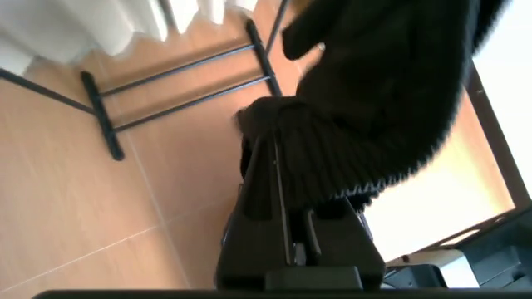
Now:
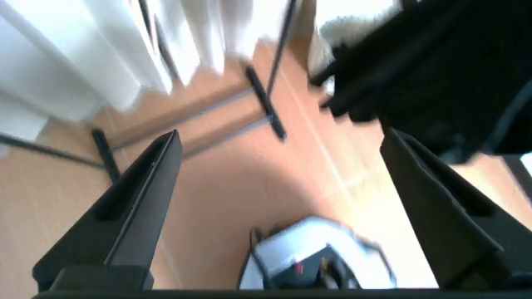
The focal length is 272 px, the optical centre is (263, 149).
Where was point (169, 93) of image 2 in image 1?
[163, 41]
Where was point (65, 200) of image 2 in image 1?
[53, 144]
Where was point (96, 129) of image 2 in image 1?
[85, 73]
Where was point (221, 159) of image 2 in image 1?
[214, 115]
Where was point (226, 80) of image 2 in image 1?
[225, 33]
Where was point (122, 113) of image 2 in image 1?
[113, 58]
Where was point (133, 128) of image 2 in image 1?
[125, 75]
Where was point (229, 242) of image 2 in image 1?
[217, 197]
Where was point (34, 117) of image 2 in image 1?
[18, 53]
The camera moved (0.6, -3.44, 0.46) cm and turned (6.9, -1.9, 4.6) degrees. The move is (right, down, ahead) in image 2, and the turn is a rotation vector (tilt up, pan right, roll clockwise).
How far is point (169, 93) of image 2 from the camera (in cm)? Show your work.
Match in image 1: (163, 41)
Lens distortion: small
Corrected for the turn = (163, 41) rotated by (-6.9, 1.9, -4.6) degrees = (170, 86)
Shift in y = 86 - 93 = -7 px, too small to triangulate
Depth ≈ 126.0 cm
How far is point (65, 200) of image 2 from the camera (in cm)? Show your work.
Match in image 1: (53, 144)
Lens distortion: small
Corrected for the turn = (53, 144) rotated by (-6.9, 1.9, -4.6) degrees = (67, 193)
Shift in y = 193 - 200 = -7 px, too small to triangulate
Depth ≈ 114.6 cm
